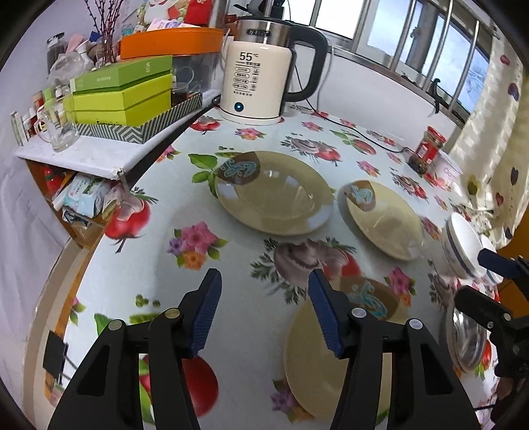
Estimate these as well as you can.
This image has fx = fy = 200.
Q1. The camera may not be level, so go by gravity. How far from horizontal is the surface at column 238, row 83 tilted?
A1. About 87°

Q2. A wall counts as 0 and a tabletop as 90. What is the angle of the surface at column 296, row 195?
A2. About 81°

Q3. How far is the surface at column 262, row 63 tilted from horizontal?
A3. About 85°

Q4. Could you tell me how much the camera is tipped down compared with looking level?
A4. About 48°

